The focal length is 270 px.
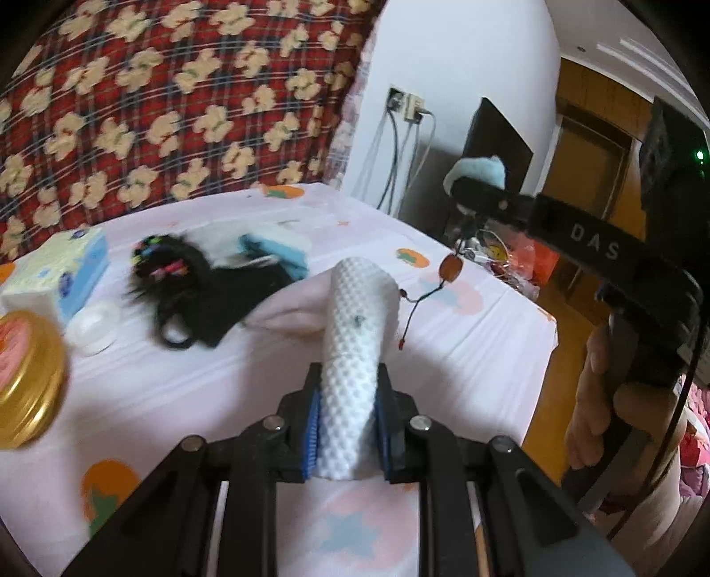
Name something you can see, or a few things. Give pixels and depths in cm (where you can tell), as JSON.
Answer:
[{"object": "sheet", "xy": [187, 400], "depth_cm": 14.8}, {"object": "bead", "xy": [451, 267], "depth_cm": 17.0}, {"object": "white dimpled sponge", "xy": [355, 337], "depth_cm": 11.1}, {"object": "gold lid", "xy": [27, 382]}, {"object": "tissue pack", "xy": [62, 275]}, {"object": "small white cap", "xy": [94, 327]}]

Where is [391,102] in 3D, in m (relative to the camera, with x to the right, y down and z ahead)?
(0.125, -0.566, 0.603)

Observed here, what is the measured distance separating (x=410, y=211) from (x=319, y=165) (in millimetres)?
480

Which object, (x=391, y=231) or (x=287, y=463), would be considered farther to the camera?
(x=391, y=231)

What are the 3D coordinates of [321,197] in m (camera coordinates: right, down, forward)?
(-0.052, -0.218, 0.525)

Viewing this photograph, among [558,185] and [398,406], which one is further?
[558,185]

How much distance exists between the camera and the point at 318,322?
0.686 feet

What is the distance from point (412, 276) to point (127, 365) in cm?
31.8

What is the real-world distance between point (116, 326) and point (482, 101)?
0.936 meters

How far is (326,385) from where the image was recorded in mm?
101

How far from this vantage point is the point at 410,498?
127mm

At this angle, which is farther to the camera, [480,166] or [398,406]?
[480,166]

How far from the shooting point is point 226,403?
156 mm

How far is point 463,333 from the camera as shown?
26.2 centimetres

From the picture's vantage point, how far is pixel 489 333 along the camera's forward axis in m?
0.271

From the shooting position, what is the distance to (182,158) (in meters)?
0.365

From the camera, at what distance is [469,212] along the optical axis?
0.468 ft

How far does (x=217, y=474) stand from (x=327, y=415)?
4.5cm
